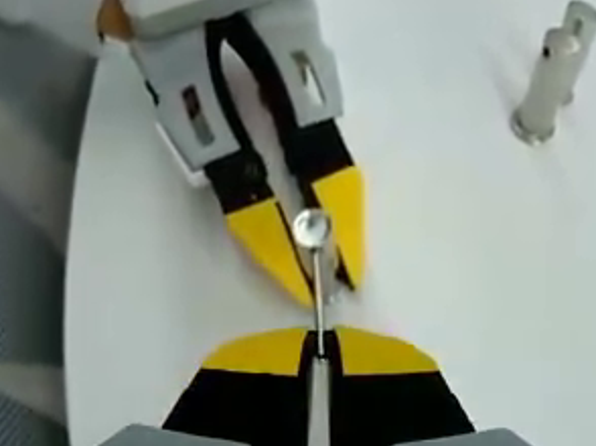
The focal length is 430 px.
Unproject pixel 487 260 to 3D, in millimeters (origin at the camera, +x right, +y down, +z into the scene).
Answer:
(86, 20, 184)

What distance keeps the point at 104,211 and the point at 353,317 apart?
0.15 metres

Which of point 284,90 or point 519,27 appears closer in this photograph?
point 284,90

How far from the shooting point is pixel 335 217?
0.17 meters

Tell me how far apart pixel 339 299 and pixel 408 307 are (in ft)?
0.10

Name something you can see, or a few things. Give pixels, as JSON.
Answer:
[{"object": "thin cotter pin", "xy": [319, 292]}]

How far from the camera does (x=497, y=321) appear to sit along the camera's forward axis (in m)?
0.17

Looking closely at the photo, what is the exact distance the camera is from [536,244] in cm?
18.3

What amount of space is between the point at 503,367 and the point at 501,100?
149mm

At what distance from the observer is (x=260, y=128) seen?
9.33 inches

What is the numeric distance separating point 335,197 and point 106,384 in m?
0.14

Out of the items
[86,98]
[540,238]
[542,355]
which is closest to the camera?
[542,355]

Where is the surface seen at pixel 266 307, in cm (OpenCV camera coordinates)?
(-1.4, 3.8, 19.1)

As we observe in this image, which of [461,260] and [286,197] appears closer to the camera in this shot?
[461,260]

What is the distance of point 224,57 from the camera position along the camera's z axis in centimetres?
26.9

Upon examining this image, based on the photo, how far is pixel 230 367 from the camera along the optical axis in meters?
0.09

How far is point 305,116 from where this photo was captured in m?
0.17

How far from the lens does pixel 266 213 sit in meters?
0.17
